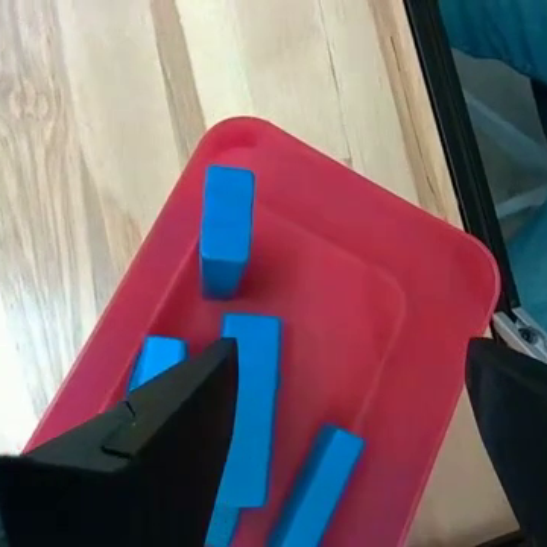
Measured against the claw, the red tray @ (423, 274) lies right.
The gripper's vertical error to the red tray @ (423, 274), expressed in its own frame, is 0.8 inches down.
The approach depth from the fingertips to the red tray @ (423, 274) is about 4.6 inches.
